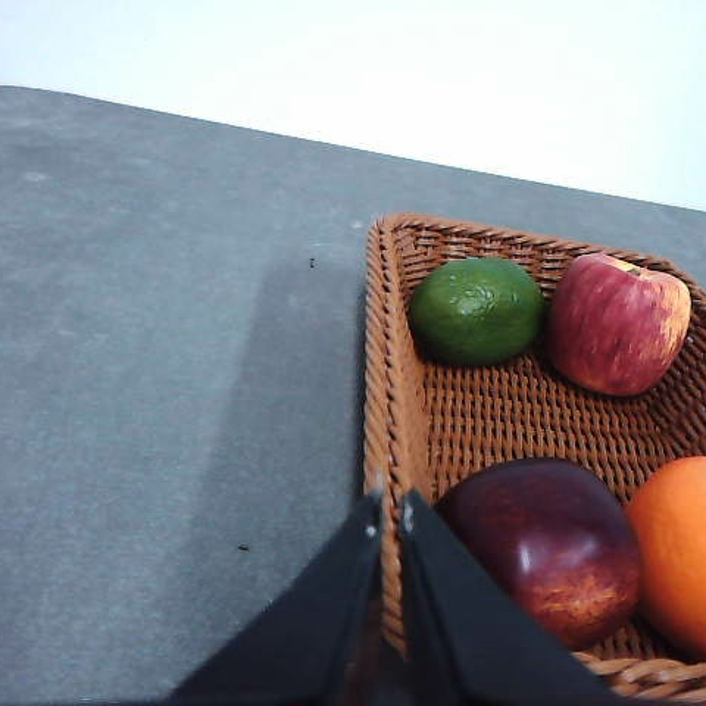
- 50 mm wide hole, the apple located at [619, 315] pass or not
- no
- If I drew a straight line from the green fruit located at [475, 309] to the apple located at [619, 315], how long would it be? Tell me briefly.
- 71 mm
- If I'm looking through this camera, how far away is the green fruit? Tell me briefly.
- Close to 335 mm.
